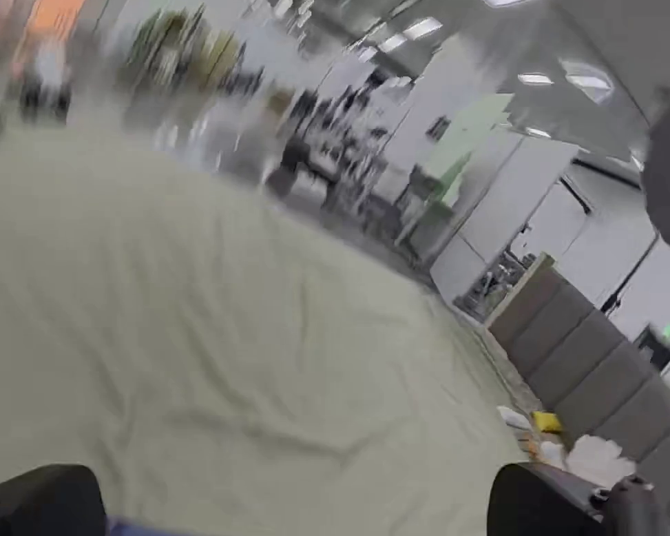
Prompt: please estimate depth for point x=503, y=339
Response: 1.35 m

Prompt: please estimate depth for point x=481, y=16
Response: 5.23 m

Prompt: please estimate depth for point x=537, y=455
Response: 0.77 m

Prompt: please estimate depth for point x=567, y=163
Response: 2.60 m

